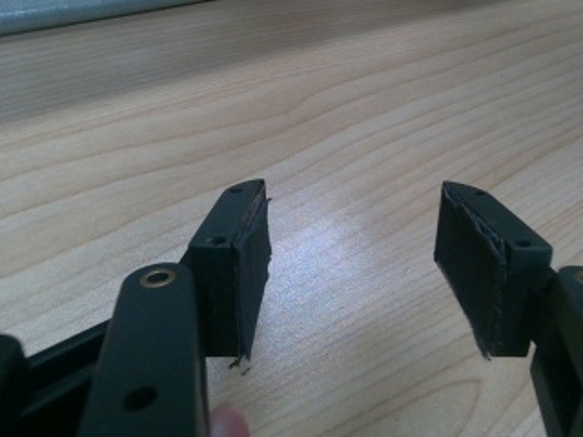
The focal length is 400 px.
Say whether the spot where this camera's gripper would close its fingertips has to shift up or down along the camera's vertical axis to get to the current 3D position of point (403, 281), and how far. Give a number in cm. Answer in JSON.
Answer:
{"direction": "down", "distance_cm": 2.6}

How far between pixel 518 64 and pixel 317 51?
114mm

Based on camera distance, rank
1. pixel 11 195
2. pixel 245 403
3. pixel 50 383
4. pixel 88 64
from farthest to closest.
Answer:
pixel 88 64 → pixel 11 195 → pixel 245 403 → pixel 50 383

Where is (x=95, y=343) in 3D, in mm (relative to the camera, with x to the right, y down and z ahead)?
(-34, 22, 73)

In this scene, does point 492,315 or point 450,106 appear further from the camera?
point 450,106

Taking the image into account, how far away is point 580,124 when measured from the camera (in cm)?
18.8

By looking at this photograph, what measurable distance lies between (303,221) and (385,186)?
37 millimetres

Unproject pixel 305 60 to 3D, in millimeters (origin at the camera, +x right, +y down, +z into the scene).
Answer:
(7, -73, 182)

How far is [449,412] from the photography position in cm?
11.5

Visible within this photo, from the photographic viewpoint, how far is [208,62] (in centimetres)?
17.3

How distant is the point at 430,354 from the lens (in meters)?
0.123

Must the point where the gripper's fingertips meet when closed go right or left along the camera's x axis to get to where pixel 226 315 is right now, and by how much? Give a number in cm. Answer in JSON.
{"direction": "left", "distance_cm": 2.7}

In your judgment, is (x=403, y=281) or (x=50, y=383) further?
(x=403, y=281)

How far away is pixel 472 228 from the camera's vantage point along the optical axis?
0.084 m

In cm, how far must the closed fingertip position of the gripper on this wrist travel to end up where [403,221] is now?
4.9

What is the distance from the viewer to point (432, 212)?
0.493 feet

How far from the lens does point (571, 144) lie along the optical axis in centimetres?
18.0

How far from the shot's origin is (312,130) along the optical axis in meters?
0.162

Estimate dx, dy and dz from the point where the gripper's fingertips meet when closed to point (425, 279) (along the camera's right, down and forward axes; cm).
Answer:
(3.3, 2.6, 2.9)

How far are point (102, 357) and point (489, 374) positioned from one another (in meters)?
0.115

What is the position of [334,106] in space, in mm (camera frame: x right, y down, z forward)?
(19, -49, 171)

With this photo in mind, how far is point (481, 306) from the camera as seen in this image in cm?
8.1

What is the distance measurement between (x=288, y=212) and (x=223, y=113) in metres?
0.051

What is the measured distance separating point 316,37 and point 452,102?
73 mm

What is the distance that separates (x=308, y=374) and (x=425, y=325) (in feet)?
0.138

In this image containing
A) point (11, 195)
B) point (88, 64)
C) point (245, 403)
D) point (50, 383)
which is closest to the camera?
point (50, 383)

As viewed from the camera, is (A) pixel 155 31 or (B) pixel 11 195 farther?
(A) pixel 155 31
